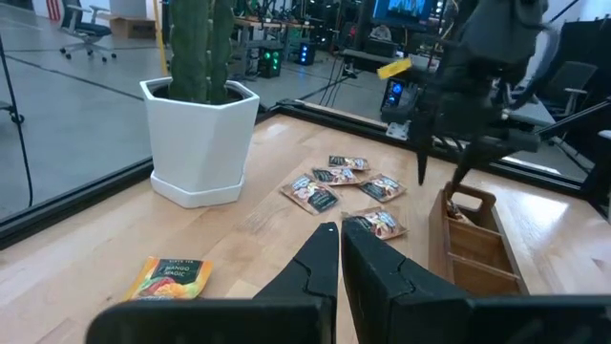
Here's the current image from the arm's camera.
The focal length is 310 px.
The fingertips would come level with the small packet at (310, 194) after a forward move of 33.9 cm.
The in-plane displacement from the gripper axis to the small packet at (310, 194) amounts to 0.8 cm left and 13.4 cm down.
